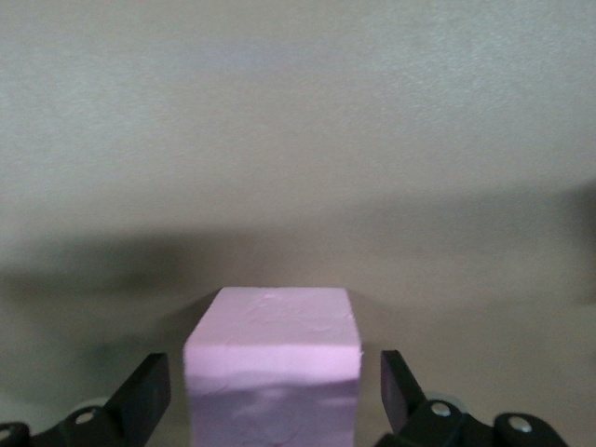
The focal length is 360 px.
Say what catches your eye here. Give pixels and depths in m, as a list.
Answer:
- freed pink block (272, 368): 0.131 m

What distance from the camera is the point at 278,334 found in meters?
0.14

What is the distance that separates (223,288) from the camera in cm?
18.3

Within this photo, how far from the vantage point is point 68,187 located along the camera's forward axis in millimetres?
176

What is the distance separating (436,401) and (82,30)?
0.683ft

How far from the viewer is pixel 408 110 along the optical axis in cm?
16.7

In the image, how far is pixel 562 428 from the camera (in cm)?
19.6

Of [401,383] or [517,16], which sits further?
[517,16]

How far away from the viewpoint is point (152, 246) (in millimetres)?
181

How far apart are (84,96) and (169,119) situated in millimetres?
41

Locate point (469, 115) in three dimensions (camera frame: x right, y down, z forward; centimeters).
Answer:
(7.9, -5.1, 16.7)

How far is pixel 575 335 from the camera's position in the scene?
0.19m

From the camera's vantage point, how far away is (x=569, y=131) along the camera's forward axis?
0.550ft

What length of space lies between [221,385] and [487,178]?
5.91 inches

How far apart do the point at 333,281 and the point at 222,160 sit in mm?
81

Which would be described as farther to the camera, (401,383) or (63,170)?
(63,170)

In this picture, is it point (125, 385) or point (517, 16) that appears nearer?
point (125, 385)

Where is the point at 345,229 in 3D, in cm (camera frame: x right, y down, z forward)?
(2.2, 0.2, 17.8)
